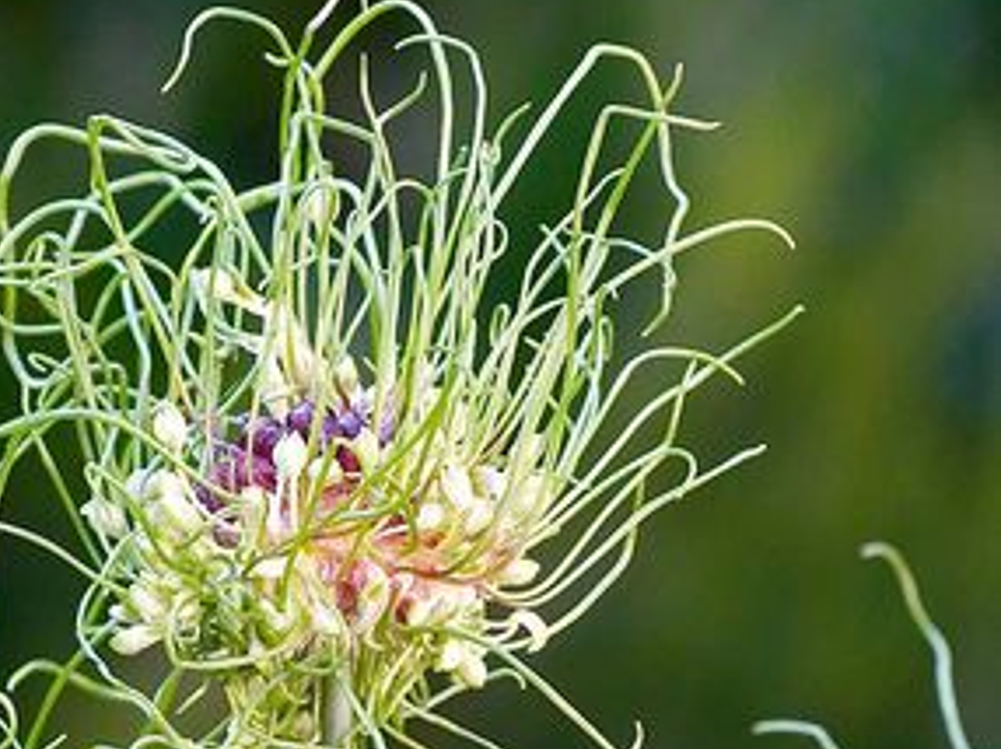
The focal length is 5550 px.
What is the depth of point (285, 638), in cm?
39.8
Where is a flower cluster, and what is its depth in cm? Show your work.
Pixel: (327, 530)
Edges: (89, 509), (526, 547)
Size in pixels = sqrt((526 - 89)^2 + (547 - 509)^2) = 439 px
Physical size ≈ 3.2 cm
Distance = focal length * physical size / size in pixels = 5550 * 3.2 / 439 = 40.5 cm
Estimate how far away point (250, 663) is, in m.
0.398
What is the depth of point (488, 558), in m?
0.406
